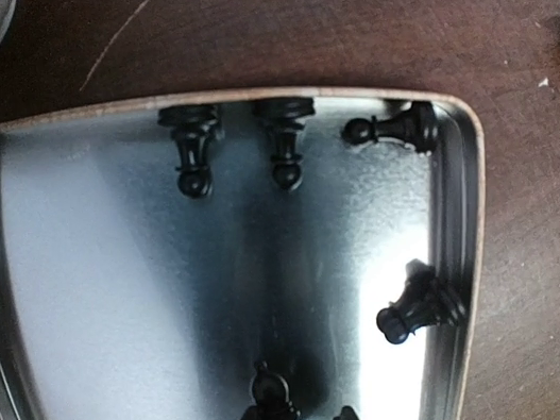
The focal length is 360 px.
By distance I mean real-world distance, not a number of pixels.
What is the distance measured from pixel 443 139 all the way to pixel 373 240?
1.41 inches

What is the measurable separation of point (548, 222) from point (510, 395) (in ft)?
0.220

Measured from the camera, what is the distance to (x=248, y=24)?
9.7 cm

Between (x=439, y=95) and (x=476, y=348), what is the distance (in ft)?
0.273

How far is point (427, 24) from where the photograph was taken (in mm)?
97

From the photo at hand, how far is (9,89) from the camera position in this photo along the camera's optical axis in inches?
3.85

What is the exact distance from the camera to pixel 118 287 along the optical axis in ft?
0.332

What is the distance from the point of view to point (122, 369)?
0.103m

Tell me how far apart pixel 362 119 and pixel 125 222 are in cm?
7.4

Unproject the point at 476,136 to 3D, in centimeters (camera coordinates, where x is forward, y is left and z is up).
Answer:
(8.5, -5.2, 2.0)

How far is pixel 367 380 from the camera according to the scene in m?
0.102

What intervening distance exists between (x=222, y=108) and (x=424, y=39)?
65 millimetres

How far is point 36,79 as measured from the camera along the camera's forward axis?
0.098 meters

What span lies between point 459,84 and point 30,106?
0.140m

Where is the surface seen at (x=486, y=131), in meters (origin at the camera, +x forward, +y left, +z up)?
(0.099, -0.065, 0.026)

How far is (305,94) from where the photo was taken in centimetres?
8.6

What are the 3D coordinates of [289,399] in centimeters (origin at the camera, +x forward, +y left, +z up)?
(10.3, -0.3, -6.0)

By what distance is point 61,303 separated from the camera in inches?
4.00
